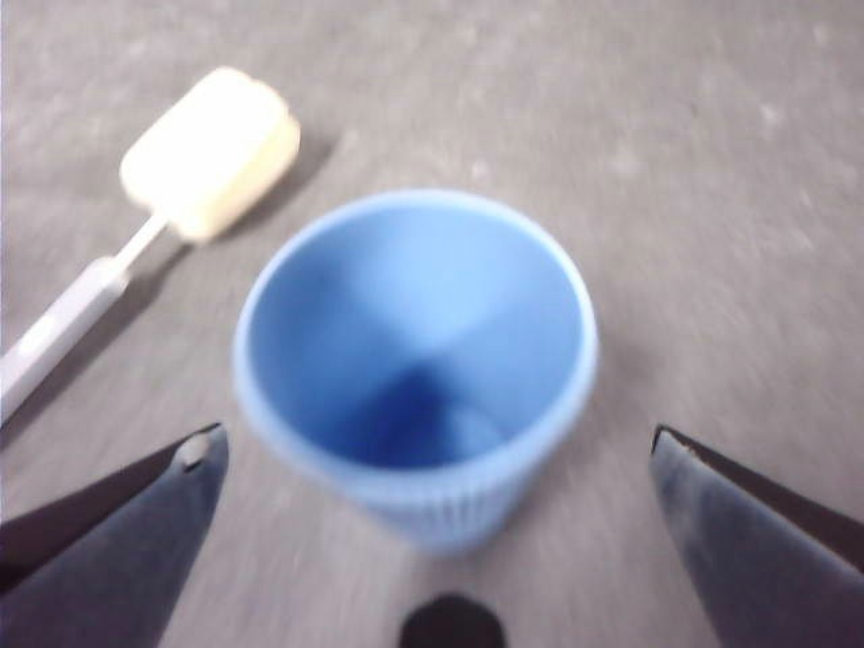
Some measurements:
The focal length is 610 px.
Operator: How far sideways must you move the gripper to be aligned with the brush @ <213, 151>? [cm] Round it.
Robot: 10 cm left.
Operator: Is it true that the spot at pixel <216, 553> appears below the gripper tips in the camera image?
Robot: Yes.
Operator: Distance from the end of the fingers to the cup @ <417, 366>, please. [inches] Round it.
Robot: 3 in.
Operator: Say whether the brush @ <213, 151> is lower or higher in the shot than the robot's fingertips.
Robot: Higher.
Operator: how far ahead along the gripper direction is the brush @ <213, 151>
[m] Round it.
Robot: 0.16 m.
